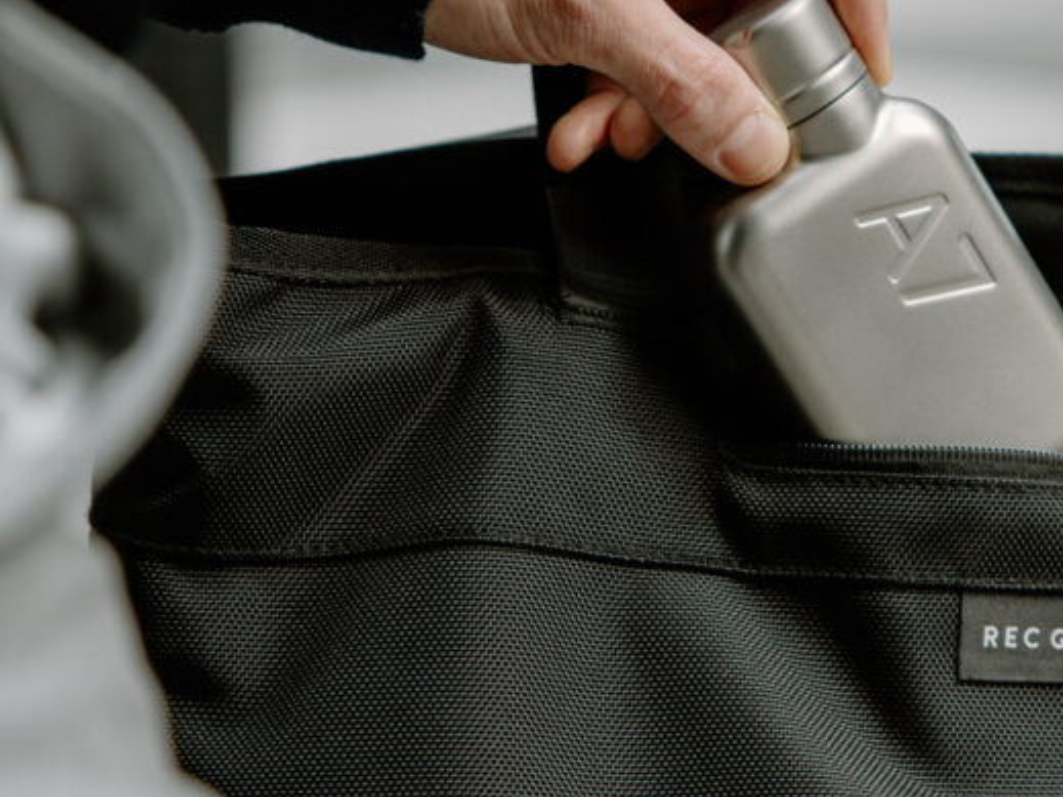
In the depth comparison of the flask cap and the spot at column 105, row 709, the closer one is the spot at column 105, row 709.
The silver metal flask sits 92.4 centimetres from the camera.
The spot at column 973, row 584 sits 89.8 centimetres from the camera.
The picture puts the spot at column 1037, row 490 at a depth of 90.6 centimetres.
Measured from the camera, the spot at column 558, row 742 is 85.9 centimetres away.
